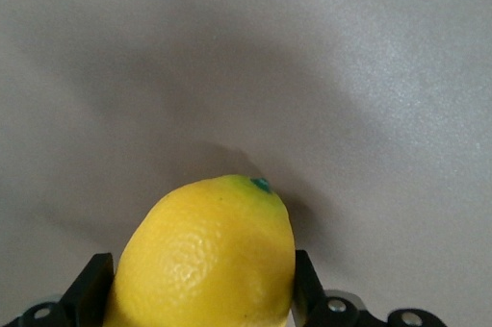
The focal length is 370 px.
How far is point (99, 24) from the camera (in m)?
0.162
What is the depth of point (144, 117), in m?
0.167
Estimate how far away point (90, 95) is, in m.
0.169
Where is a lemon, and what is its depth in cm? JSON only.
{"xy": [201, 289], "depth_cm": 10.9}
